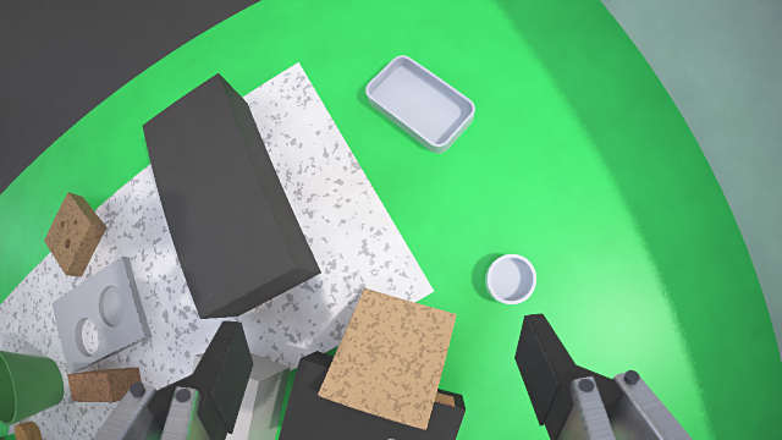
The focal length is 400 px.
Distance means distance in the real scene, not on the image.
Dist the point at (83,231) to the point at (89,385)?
15.6 cm
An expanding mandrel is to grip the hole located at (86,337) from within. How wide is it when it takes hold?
4.2 cm
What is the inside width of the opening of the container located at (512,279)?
3.3 cm
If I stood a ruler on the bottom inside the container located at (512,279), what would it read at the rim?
1.3 cm
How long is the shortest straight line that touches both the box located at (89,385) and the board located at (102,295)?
0.7 cm
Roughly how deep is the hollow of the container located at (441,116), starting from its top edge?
1.4 cm
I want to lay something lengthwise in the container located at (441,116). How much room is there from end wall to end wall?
8.3 cm
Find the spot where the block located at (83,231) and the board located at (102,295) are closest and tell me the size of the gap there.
1.1 cm
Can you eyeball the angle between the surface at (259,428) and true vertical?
0°
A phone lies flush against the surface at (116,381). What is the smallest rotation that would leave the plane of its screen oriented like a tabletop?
90°
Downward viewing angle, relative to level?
77°
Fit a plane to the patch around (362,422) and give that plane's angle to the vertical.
90°
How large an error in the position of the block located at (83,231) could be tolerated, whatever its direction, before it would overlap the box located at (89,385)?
10.3 cm
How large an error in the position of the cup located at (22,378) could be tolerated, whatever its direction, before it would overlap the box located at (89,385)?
6.7 cm
